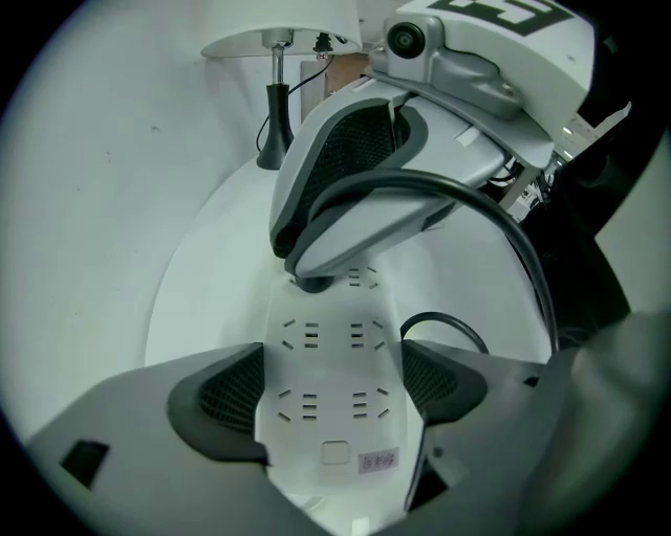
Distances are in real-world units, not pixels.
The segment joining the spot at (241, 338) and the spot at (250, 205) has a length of 17.2 cm.
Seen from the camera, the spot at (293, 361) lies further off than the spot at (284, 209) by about 2.7 cm.
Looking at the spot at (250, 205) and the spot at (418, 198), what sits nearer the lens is the spot at (418, 198).
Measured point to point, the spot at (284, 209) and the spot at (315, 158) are 3.2 cm apart.
